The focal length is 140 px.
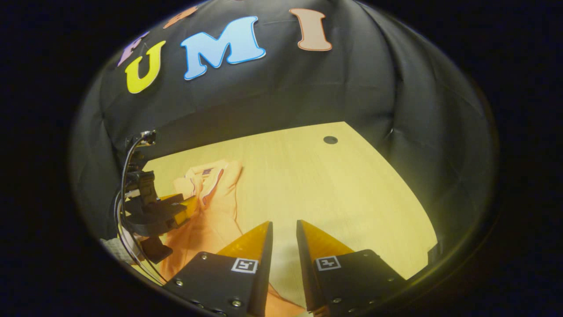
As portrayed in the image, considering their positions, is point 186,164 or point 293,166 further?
point 186,164

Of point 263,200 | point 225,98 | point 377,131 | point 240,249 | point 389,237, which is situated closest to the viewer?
point 240,249

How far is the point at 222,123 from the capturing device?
560 mm

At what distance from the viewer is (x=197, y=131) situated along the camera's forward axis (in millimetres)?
557

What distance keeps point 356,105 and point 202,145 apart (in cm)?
77.0

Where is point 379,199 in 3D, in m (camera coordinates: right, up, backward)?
(0.233, -0.101, -0.270)

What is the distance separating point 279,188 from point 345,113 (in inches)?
19.95

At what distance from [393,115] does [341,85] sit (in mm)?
325

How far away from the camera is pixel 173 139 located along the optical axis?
1.827 ft

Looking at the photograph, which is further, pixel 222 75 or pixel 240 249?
pixel 222 75

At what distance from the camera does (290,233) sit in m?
0.254

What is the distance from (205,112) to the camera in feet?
1.661

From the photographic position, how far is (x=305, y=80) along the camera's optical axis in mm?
475

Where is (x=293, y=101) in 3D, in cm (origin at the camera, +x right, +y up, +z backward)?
(4.5, 28.3, -53.6)

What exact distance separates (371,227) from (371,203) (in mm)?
70

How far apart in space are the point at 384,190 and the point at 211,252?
0.439 metres

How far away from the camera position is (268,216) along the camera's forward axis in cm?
29.3

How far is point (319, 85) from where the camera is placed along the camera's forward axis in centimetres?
49.1

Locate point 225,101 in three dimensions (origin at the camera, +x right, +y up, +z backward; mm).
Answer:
(-233, 279, -496)

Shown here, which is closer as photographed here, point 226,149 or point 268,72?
point 268,72

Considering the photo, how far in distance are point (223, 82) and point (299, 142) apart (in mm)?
414

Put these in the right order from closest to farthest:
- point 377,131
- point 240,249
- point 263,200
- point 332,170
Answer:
1. point 240,249
2. point 263,200
3. point 332,170
4. point 377,131

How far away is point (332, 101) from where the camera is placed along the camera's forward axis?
544 mm
